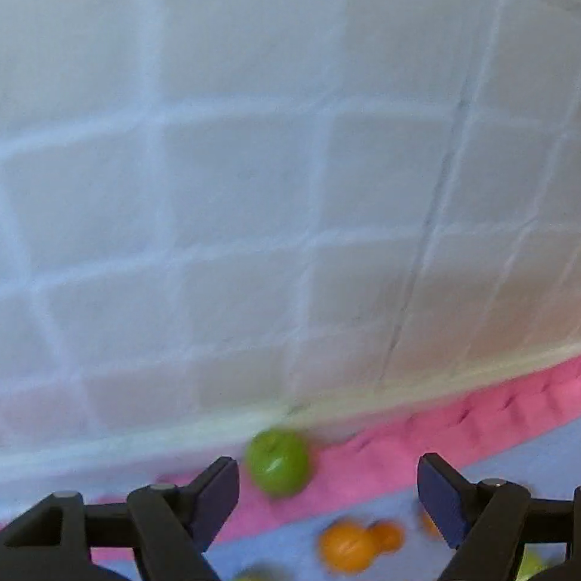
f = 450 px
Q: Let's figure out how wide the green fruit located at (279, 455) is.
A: The green fruit located at (279, 455): about 1.8 inches.
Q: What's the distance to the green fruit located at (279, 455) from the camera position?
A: That's 11.7 inches.
